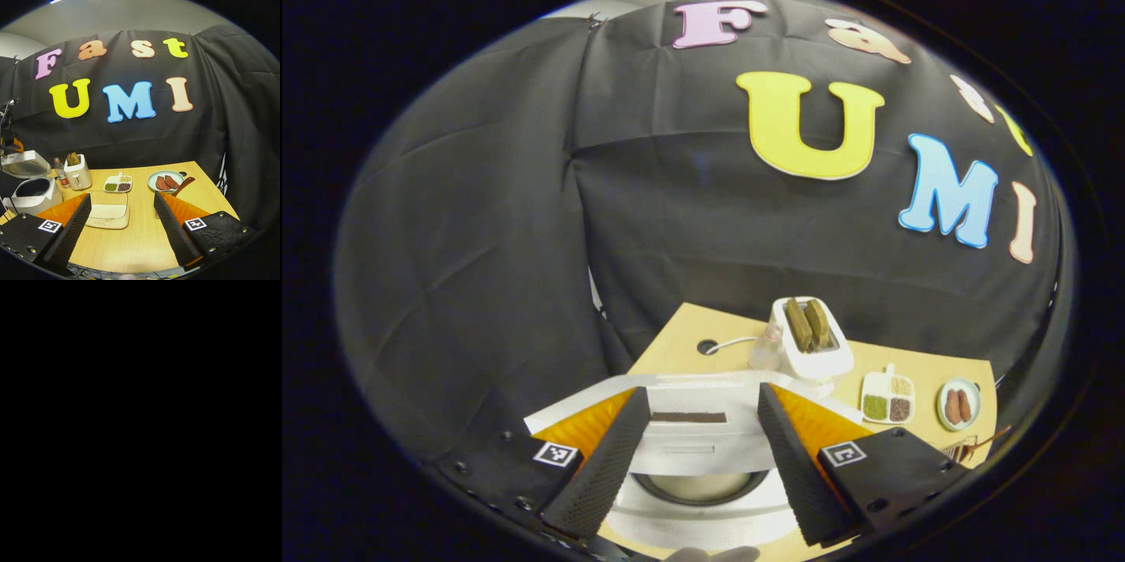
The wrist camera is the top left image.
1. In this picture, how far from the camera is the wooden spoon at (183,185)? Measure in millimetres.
Roughly 393 mm.
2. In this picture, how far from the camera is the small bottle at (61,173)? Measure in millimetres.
Roughly 562 mm.
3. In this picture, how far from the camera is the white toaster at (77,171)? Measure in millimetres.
Roughly 550 mm.
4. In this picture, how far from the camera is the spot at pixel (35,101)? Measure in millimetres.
Roughly 686 mm.
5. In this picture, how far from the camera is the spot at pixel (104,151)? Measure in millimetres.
Roughly 881 mm.
